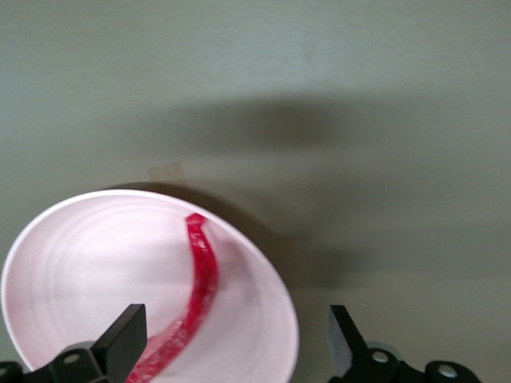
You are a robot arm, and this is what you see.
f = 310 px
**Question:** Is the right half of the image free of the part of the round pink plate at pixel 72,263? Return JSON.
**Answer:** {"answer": "yes"}

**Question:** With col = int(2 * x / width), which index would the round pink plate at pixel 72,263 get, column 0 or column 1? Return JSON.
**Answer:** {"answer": "column 0"}

